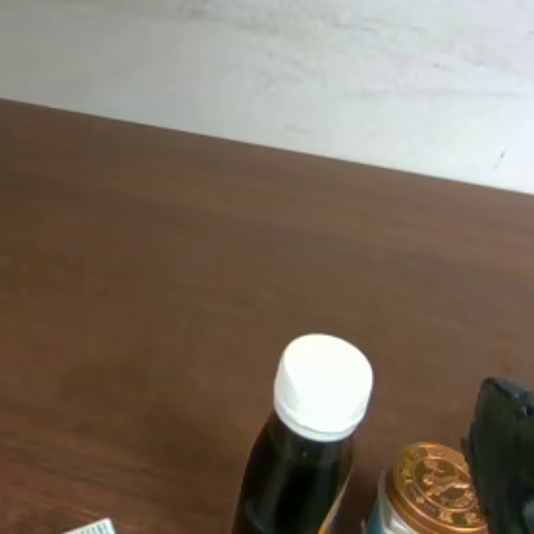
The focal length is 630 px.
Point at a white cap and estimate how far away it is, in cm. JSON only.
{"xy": [322, 382], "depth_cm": 20.0}
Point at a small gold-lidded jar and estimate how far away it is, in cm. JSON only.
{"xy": [427, 509], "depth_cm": 22.7}
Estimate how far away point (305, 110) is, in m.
0.61
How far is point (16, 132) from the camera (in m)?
0.61
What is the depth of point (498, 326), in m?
0.41
